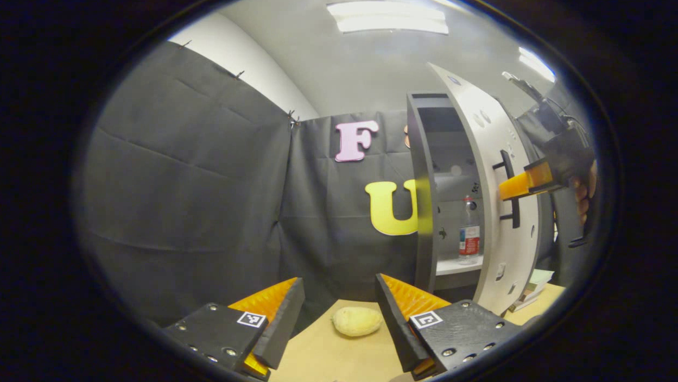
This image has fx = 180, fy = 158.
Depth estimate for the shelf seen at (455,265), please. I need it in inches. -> 15.9
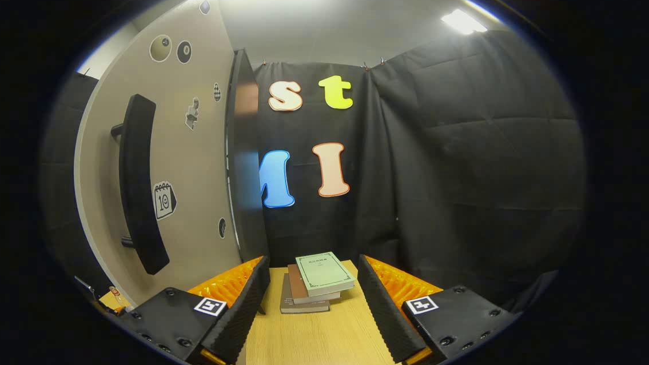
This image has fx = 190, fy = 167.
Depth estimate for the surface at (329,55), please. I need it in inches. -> 38.2
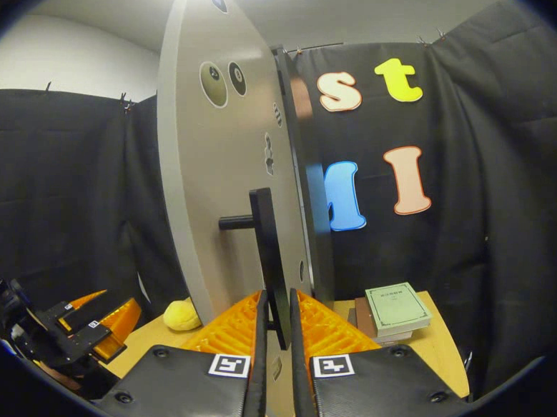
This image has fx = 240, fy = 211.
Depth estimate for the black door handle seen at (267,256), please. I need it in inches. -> 5.1
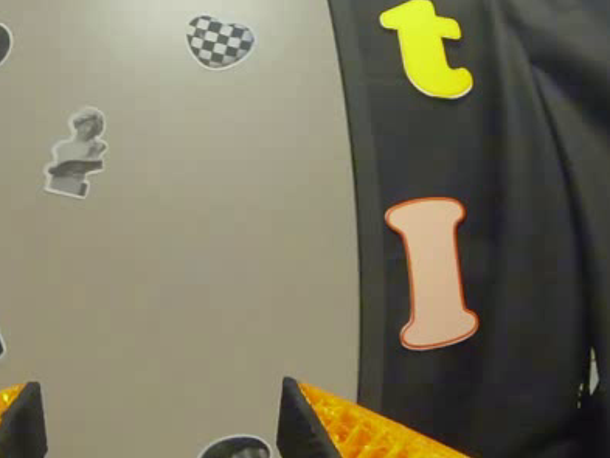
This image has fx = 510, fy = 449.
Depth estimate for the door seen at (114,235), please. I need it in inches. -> 11.3
